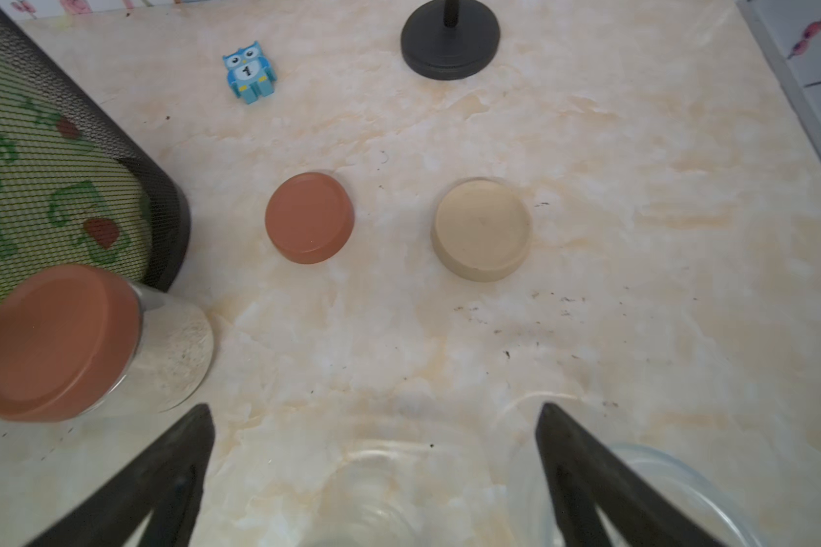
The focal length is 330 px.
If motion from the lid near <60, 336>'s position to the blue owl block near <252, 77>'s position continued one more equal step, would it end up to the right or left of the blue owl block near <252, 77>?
Right

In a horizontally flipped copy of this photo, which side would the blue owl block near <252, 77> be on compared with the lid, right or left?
Left

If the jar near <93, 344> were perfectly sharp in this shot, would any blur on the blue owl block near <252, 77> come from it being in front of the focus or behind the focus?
Behind the focus

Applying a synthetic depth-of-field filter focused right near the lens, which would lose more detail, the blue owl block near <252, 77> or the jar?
The blue owl block

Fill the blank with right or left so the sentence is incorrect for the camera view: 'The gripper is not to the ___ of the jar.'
Right

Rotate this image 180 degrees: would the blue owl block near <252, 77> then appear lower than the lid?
Yes

